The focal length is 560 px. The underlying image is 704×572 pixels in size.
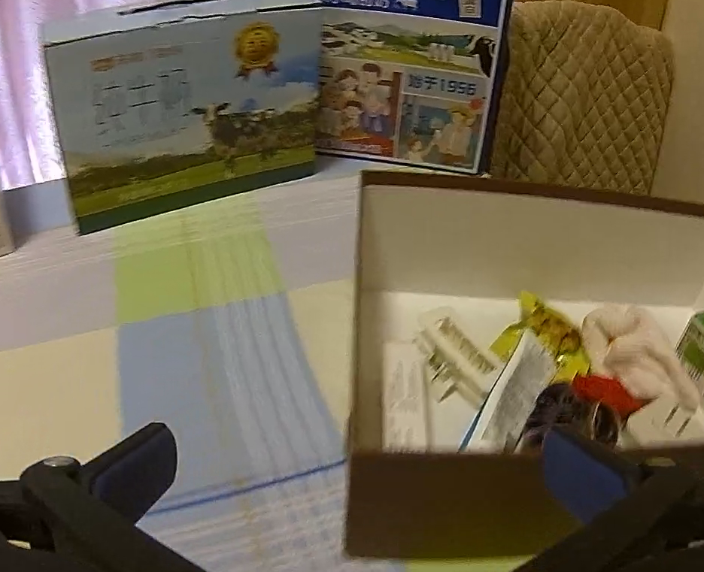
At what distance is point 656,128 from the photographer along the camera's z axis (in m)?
0.877

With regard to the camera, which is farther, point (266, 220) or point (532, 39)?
point (532, 39)

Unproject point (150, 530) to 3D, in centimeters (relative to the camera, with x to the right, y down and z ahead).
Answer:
(-12.4, 14.9, 30.7)

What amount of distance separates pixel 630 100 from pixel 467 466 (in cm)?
82.1

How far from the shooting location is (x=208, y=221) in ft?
1.838

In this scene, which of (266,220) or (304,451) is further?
(266,220)

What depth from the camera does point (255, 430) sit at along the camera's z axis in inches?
14.70

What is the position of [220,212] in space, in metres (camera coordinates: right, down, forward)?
(-0.137, -0.077, 0.574)

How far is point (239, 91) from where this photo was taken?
52.7 cm

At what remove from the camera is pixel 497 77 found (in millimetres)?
583

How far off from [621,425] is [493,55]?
0.416 metres

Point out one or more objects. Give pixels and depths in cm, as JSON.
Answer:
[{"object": "tabletop", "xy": [37, 356], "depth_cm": 40.4}]

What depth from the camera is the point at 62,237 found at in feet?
1.723

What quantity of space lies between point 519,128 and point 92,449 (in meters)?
0.677

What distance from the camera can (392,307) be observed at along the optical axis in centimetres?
47.4

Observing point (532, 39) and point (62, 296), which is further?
point (532, 39)

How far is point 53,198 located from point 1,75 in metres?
0.924

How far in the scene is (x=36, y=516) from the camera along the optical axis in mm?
79
